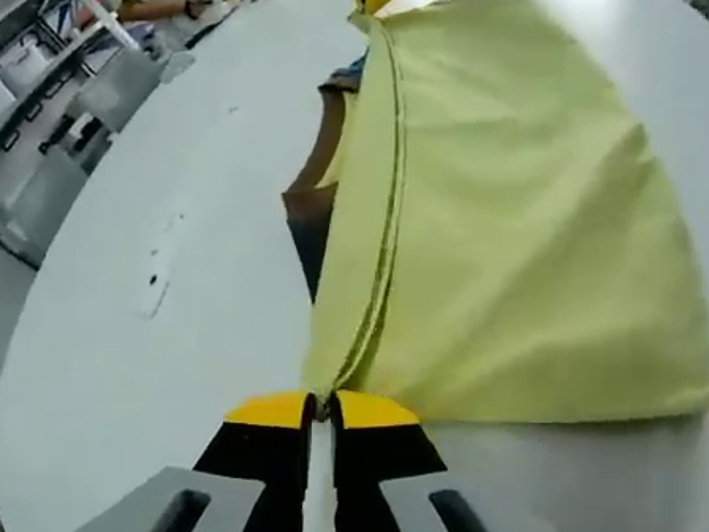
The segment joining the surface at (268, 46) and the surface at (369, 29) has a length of 0.256 m.
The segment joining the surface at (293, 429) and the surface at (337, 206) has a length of 0.120 m.
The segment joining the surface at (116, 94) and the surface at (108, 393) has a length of 2.076 m.
